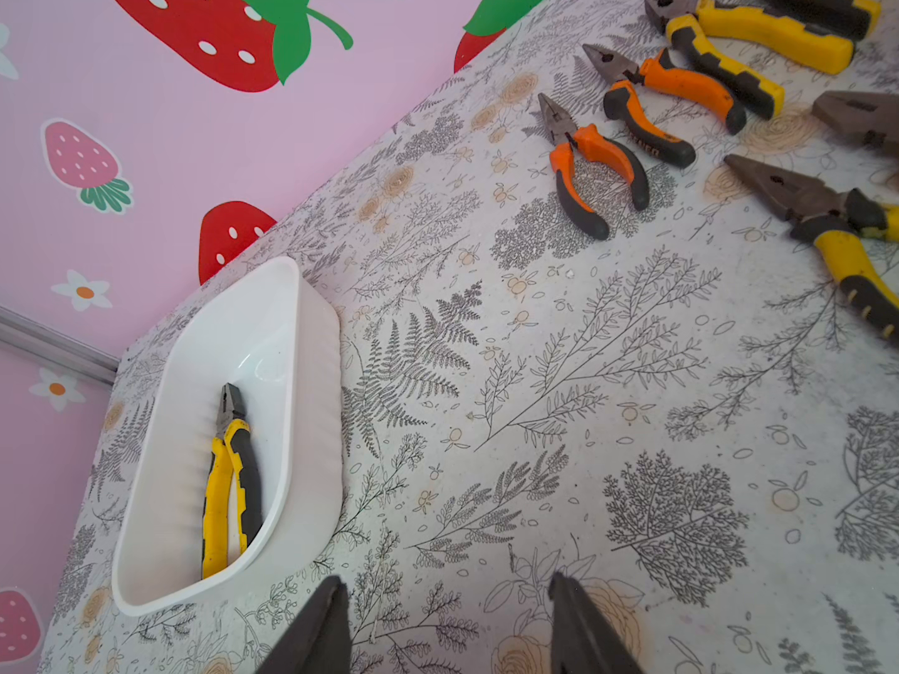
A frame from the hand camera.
To bring the tool in line with the yellow-and-black pliers at pixel 234,462, nudge it left.
The camera depth at the white storage box at pixel 263,337 is 409 mm.
Seen from the wrist camera, the white storage box at pixel 263,337 is offset from the fingertips by 191 mm to the left.
In camera coordinates, the yellow-and-black pliers at pixel 234,462 have a depth of 337 mm.
